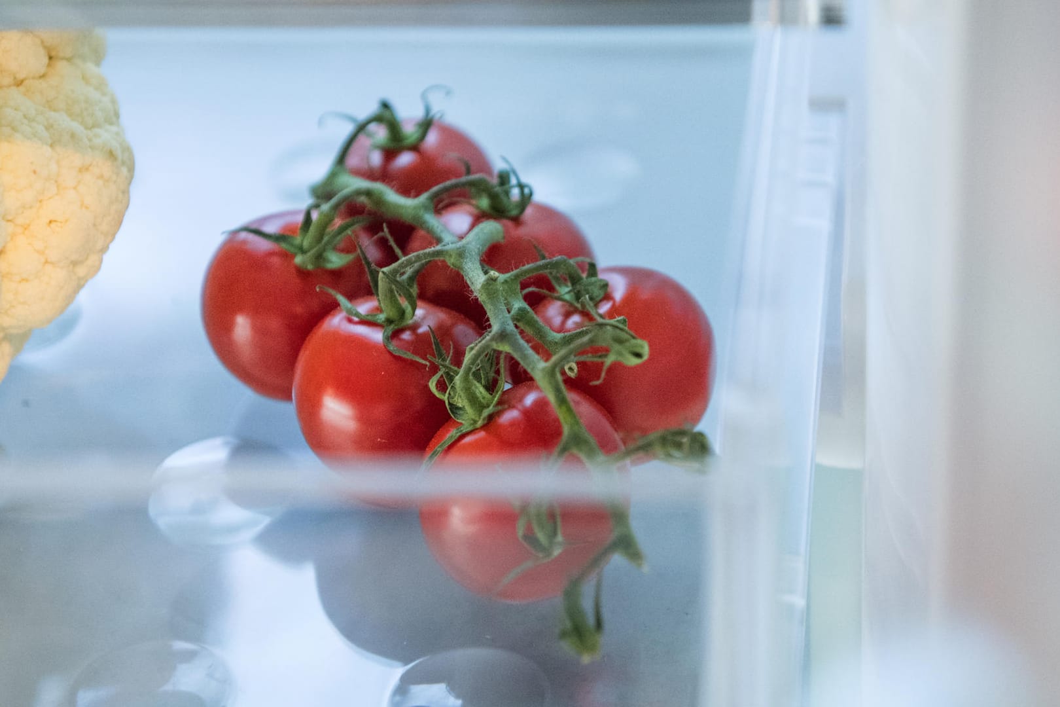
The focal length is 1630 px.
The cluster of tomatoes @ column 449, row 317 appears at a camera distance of 51.2 cm.
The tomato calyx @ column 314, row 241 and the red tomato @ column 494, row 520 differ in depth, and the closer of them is the red tomato.
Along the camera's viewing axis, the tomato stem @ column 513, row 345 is 43.6 cm out.
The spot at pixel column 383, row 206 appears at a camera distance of 55.7 cm.
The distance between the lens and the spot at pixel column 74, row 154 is 55.5 cm.
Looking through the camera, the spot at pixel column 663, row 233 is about 65.0 cm away.
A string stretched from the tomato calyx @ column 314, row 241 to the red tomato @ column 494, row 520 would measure 18.0 cm.
